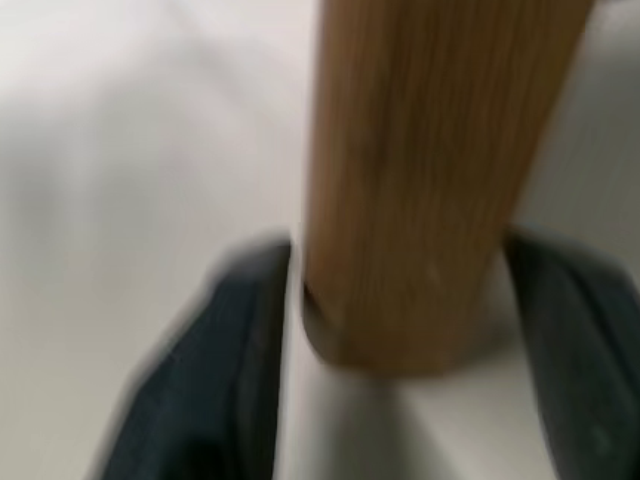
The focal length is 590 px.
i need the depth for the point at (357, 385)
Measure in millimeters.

107mm or so.

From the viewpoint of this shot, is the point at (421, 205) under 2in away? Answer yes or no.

no

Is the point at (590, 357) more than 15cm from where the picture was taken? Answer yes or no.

no

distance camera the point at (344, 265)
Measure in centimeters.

I'd estimate 8.8cm.

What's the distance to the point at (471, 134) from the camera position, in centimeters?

The camera is 6.9cm from the point at (471, 134).

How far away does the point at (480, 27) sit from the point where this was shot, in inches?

The camera is 2.4in from the point at (480, 27).

